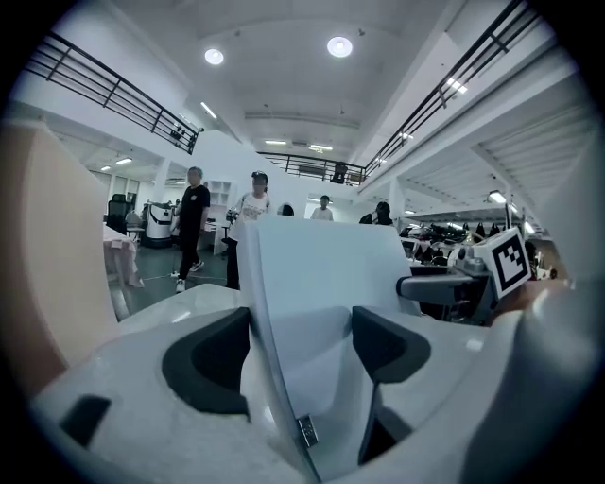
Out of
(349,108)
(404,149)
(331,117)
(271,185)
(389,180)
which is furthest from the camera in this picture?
(331,117)

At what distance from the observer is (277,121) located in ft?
18.352

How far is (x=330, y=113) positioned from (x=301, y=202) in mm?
4559

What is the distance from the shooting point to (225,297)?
0.470m

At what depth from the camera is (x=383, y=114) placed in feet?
10.527

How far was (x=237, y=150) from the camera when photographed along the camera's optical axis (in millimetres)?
3414

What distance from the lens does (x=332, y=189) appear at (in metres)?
4.952

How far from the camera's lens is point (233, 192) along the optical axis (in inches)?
135.15

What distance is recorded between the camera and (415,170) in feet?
6.468

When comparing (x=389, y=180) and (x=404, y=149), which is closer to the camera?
(x=404, y=149)

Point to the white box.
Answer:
(321,283)

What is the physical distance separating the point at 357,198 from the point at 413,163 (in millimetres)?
3051

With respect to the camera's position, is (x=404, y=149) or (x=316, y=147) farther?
(x=316, y=147)

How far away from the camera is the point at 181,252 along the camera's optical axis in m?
2.668

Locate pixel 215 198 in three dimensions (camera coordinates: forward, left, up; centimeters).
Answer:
(340.9, 232.9, 104.9)

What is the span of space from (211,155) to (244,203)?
3.320 metres

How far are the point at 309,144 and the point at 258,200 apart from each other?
703.5 centimetres

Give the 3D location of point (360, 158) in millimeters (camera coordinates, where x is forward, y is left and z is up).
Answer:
(6041, -2780, 3770)
